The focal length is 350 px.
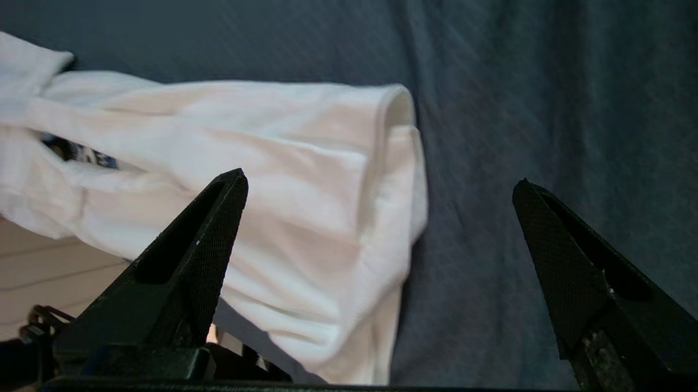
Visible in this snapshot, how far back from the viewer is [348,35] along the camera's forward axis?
0.205 meters

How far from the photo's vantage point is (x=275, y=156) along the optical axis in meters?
0.221

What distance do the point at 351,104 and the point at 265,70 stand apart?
0.296 feet

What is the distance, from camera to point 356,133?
18.3 centimetres

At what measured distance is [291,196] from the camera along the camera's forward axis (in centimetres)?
20.9

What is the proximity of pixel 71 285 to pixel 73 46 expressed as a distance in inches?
53.70

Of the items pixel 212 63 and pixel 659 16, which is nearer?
pixel 659 16

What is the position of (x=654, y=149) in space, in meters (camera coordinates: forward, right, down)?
(0.132, 0.115, -0.018)

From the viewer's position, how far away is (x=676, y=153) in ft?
0.425

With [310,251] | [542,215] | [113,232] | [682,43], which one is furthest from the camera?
[113,232]

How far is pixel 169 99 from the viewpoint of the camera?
0.920 feet

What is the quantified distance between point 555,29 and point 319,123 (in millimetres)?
120

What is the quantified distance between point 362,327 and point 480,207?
0.090 m

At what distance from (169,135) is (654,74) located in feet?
0.950

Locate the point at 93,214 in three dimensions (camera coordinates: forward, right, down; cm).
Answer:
(39.2, -28.8, 2.1)

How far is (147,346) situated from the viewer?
2.38 inches

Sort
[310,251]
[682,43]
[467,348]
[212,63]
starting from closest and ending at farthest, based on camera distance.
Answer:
[682,43] → [467,348] → [310,251] → [212,63]

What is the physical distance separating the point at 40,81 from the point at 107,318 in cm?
49.0

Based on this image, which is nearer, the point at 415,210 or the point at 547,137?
the point at 547,137

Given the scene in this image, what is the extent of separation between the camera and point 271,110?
9.01 inches

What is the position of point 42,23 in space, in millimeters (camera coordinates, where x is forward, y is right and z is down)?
(413, -362, -203)

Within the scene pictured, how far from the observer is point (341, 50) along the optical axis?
0.685ft

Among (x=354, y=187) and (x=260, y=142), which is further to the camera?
(x=260, y=142)
